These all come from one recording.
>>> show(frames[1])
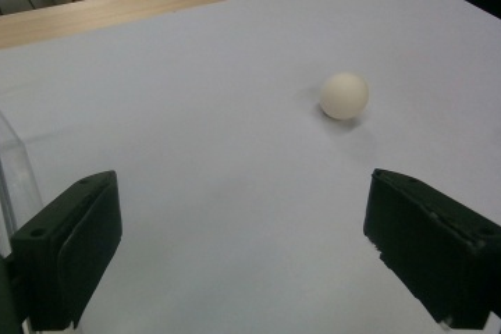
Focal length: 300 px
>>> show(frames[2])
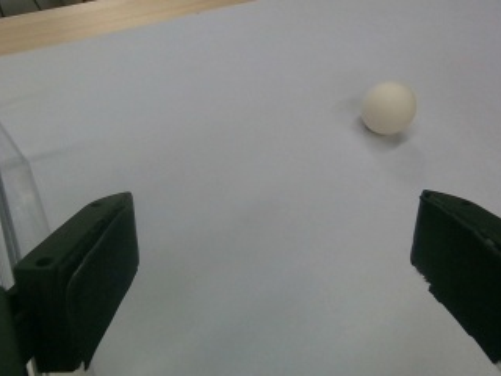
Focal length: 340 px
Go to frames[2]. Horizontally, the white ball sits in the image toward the right.
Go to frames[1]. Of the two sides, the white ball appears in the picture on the right.
